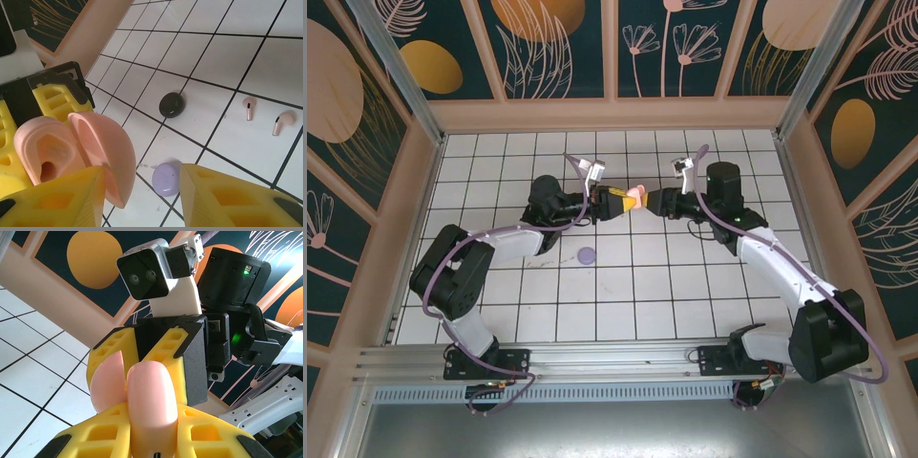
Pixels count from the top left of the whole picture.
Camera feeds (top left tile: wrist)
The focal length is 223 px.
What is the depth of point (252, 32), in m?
0.369
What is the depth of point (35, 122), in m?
0.088
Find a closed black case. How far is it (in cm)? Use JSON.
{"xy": [171, 104], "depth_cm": 39.4}
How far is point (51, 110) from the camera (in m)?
0.123
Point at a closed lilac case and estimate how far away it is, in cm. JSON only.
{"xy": [167, 178], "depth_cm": 32.8}
